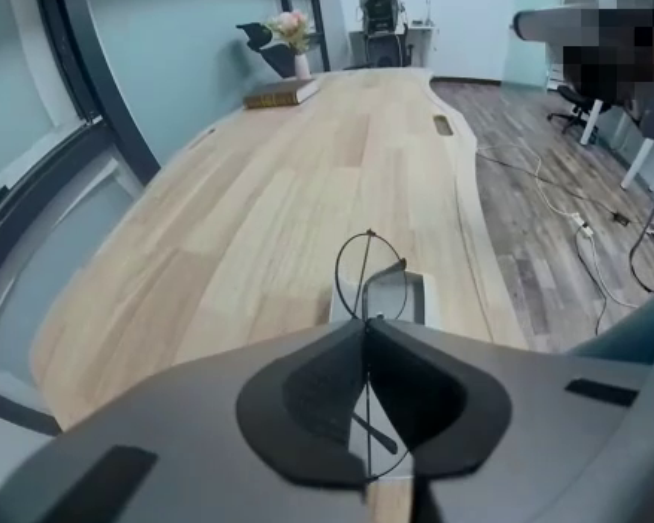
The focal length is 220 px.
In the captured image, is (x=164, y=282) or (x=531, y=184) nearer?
(x=164, y=282)

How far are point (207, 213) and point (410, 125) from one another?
42.7cm

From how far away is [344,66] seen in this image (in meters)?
2.005

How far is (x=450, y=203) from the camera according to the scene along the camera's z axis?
25.6 centimetres

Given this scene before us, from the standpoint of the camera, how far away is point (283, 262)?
0.852ft

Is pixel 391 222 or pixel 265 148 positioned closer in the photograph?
pixel 391 222

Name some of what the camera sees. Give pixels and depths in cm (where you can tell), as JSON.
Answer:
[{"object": "thin wire glasses", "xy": [370, 273]}, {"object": "case", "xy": [420, 295], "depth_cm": 19.8}]

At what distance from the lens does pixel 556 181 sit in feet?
3.339

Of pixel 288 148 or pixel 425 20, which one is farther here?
pixel 425 20

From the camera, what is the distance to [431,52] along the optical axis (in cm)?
208.6

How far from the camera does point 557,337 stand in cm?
63.1

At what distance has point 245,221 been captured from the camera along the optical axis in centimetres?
31.5

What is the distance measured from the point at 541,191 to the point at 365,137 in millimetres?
1463

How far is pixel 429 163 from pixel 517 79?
143.89 inches

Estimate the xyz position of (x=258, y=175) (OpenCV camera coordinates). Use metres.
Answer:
(-0.127, -0.151, 0.381)

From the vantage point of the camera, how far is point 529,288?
77.4 cm

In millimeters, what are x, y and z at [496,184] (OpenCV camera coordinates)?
(1104, -472, 1144)

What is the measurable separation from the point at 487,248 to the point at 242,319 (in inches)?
10.71
